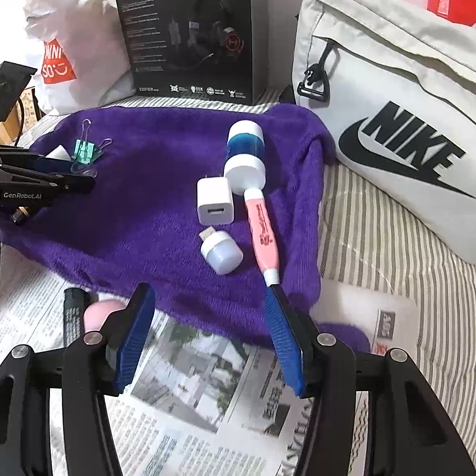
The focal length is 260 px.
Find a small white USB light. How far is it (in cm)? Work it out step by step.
Location: (221, 251)
Opposite edges: (205, 259), (233, 240)
Apparent size = √((233 - 205)² + (259 - 240)²) = 34 px
True size ≈ 2.3 cm
Distance from the camera = focal length × true size / apparent size = 260 × 2.3 / 34 = 17.6 cm
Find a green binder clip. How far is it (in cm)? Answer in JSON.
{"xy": [85, 151], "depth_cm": 27.4}
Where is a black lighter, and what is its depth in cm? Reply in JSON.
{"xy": [73, 315], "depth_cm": 15.8}
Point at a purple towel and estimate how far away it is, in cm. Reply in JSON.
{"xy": [154, 199], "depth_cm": 23.1}
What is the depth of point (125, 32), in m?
0.304
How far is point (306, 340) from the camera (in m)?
0.074
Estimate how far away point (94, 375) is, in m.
0.059
